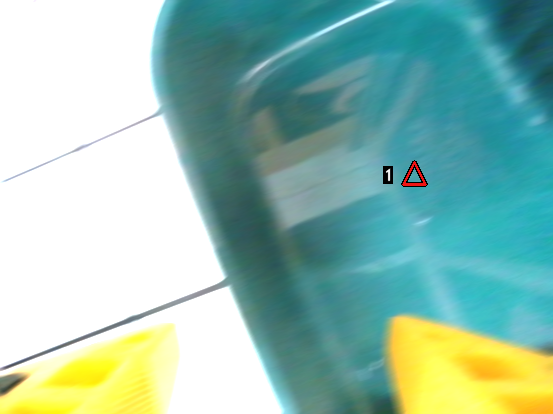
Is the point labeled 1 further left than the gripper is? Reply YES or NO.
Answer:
NO
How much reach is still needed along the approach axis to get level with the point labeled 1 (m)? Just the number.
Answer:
0.090
